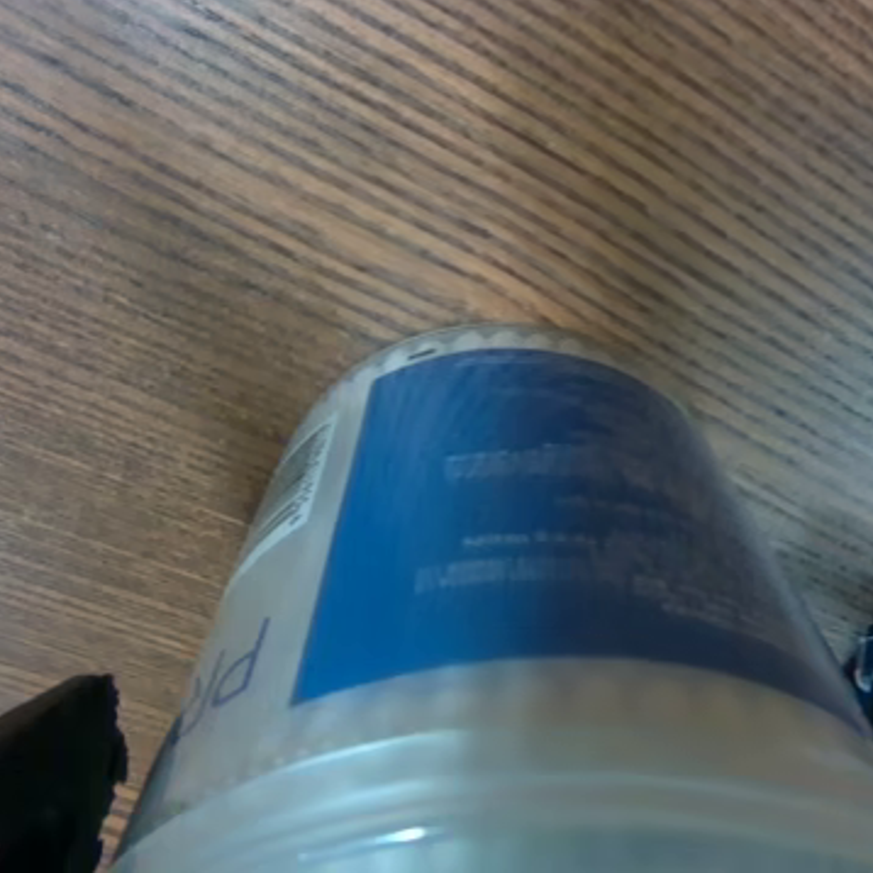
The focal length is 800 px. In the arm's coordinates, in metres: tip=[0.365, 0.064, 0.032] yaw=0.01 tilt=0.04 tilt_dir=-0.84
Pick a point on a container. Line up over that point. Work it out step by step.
Container: at (518, 686)
Spot straight below the gripper: (483, 509)
Gap right in the picture ≈ 0.002 m
Gap up in the picture ≈ 0.029 m, ignoring height (the point only appears below the landing spot because of the viewpoint)
Picture right, in the arm's axes = (cos(yaw), sin(yaw)) = (cos(0.01), sin(0.01)) = (1.000, 0.010)
Picture up, in the arm's axes = (-sin(yaw), cos(yaw)) = (-0.010, 1.000)
Move = gap right · picture right + gap up · picture up = 0.002 · (1.000, 0.010) + 0.029 · (-0.010, 1.000) = (0.002, 0.029) m
New position = tip + move = (0.365, 0.064) + (0.002, 0.029) = (0.367, 0.093) m
Distance to move = √(0.002² + 0.029²) = 0.029 m
Already lined up (within 0.02 m)? 0.029 ≥ 0.02, so no
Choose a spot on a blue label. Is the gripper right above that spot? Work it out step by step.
Blue label: at (545, 532)
Spot straight below the gripper: (483, 509)
Gap right in the picture ≈ 0.005 m
Gap up in the picture ≈ 0.030 m, ignoring height (the point only appears below the landing spot because of the viewpoint)
Picture right, in the arm's axes = (cos(yaw), sin(yaw)) = (cos(0.01), sin(0.01)) = (1.000, 0.010)
Picture up, in the arm's axes = (-sin(yaw), cos(yaw)) = (-0.010, 1.000)
Move = gap right · picture right + gap up · picture up = 0.005 · (1.000, 0.010) + 0.030 · (-0.010, 1.000) = (0.005, 0.030) m
New position = tip + move = (0.365, 0.064) + (0.005, 0.030) = (0.370, 0.094) m
Distance to move = √(0.005² + 0.030²) = 0.030 m
Lined up (within 0.02 m)? 0.030 ≥ 0.02, so no
